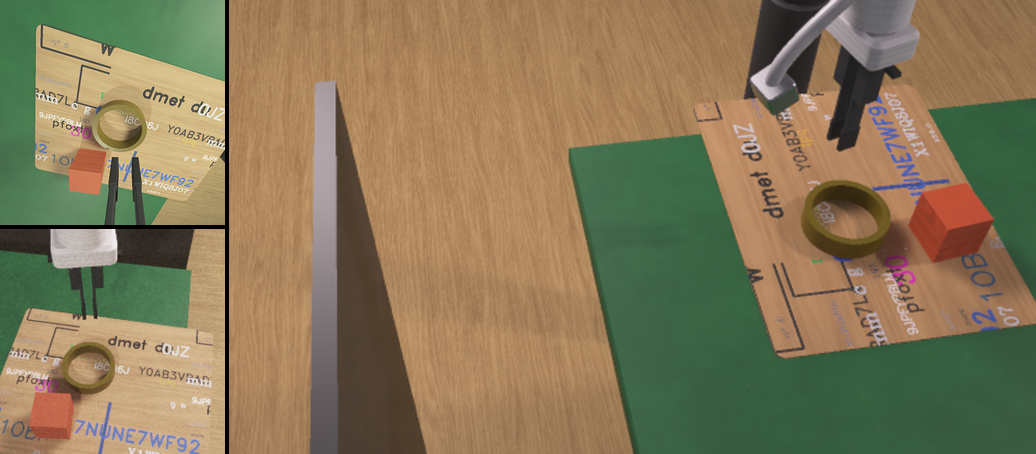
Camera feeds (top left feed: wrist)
**What's the additional depth of the spot at (27,208) compared with the block at (87,171)? Roughly is fine.**
Approx. 6 in

**I want to know how far the spot at (55,40) is from the block at (87,171). Roughly is fine.**
Approx. 8 in

**Does the spot at (148,119) appear deeper in the image than the spot at (188,20)? (yes/no)**
Yes

**Is the distance from the camera to the spot at (56,92) greater than the distance to the spot at (158,71)? (yes/no)**
Yes

**how far away is the spot at (103,77) from the camera in this shot
Roughly is fine.**
Approx. 8 in

**Give me the range from the camera to the spot at (55,40). Roughly is fine.**
Approx. 8 in

